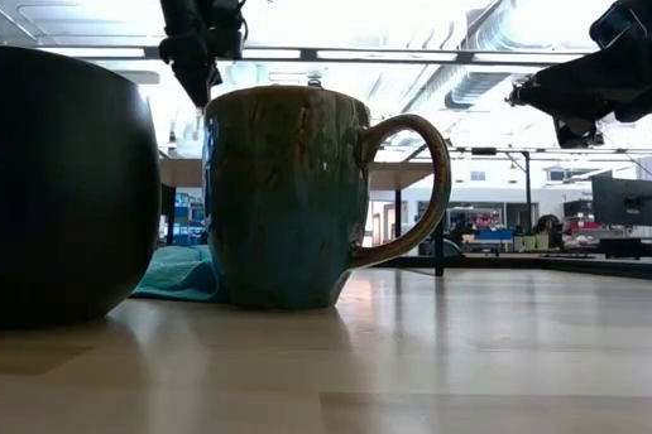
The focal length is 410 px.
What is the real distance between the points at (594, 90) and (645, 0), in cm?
10.6
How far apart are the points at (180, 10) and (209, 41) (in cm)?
6.2
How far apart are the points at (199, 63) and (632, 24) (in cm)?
51.4
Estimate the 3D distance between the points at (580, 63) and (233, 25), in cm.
53.4
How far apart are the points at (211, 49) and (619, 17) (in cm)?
51.2
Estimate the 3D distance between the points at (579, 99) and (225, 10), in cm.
52.6
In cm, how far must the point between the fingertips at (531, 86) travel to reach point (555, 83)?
2.3
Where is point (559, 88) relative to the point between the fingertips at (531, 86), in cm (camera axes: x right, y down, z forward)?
1.4, 0.7, -1.8
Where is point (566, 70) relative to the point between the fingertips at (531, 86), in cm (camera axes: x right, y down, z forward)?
1.8, -0.8, -2.2
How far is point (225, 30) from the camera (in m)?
0.631
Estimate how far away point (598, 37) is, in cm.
41.5
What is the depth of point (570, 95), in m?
0.400
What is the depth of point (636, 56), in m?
0.340
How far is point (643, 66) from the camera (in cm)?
33.3
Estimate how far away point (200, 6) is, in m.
0.671
